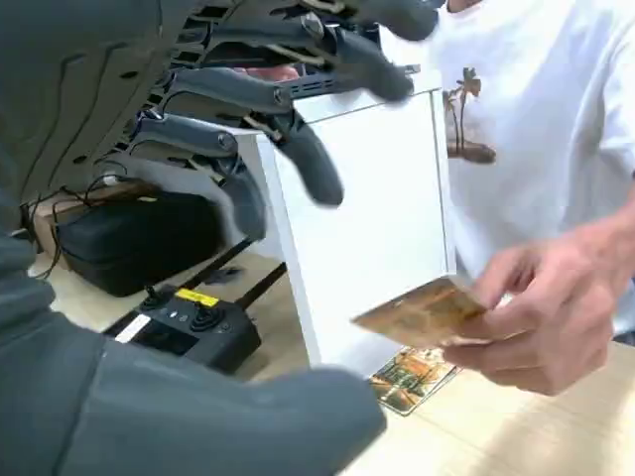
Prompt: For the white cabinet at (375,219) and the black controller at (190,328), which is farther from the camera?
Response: black controller

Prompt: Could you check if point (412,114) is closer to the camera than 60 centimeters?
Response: Yes.

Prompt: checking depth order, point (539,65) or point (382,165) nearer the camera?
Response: point (382,165)

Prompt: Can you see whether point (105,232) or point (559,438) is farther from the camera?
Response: point (105,232)

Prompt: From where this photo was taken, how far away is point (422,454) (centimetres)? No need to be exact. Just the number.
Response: 30

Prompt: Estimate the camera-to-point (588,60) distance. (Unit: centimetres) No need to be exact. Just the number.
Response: 45

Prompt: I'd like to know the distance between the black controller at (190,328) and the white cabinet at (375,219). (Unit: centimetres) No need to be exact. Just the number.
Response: 21

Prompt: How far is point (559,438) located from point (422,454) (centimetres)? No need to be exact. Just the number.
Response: 10

